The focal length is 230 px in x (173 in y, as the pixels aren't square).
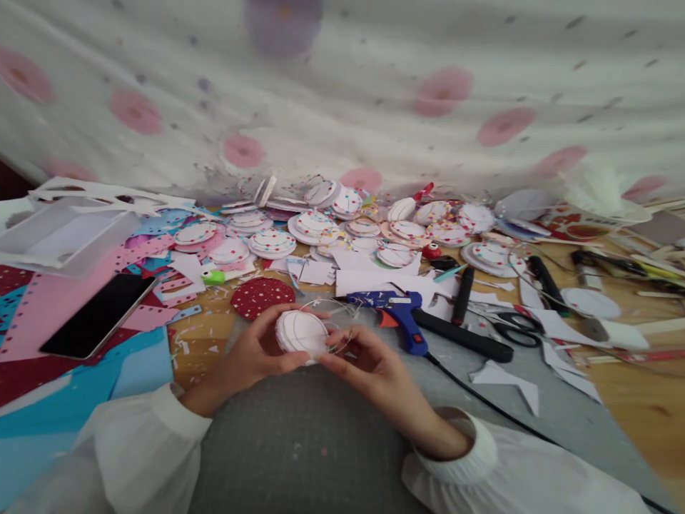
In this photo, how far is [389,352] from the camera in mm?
242

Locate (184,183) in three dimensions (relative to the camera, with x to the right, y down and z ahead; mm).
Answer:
(-339, -212, 428)

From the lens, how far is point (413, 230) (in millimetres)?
483

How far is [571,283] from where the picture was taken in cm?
49.8

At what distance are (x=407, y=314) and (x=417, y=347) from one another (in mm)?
52

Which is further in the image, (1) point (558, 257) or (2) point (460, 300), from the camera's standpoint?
(1) point (558, 257)

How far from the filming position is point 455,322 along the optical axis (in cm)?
35.0

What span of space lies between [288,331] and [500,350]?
0.899ft

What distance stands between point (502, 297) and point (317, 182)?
424 mm

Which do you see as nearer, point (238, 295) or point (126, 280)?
point (238, 295)

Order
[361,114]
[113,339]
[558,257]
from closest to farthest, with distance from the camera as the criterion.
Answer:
[113,339] → [361,114] → [558,257]

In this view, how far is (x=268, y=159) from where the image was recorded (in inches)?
16.39

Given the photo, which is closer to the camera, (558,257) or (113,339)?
(113,339)

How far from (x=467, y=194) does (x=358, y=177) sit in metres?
0.25

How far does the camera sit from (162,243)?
0.36 m

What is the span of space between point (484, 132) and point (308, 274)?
0.45 metres

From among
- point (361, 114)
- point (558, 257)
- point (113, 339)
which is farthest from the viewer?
point (558, 257)

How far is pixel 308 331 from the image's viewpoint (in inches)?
9.85

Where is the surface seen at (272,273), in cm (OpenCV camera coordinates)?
(-12.5, 4.0, 38.3)

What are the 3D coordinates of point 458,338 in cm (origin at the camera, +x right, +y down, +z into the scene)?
(15.2, 14.8, 34.8)

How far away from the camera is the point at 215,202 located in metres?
0.49

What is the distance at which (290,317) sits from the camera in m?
0.25

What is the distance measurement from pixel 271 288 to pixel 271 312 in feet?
0.32
